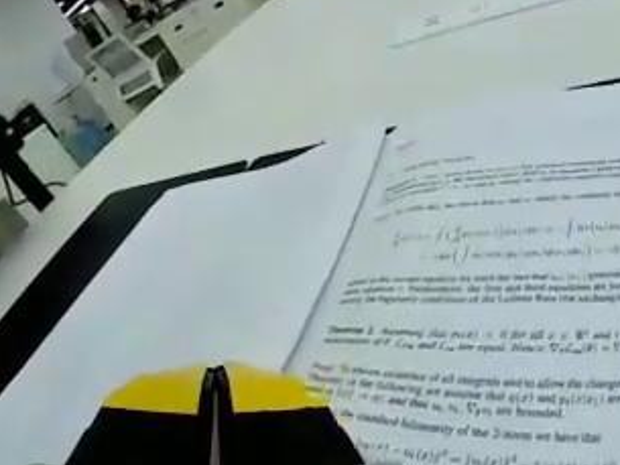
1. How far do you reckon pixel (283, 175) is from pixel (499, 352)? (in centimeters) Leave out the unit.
16.3
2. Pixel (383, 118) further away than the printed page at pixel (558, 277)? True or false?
true
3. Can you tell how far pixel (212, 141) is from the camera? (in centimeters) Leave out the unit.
35.6
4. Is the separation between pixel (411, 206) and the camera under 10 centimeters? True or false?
false
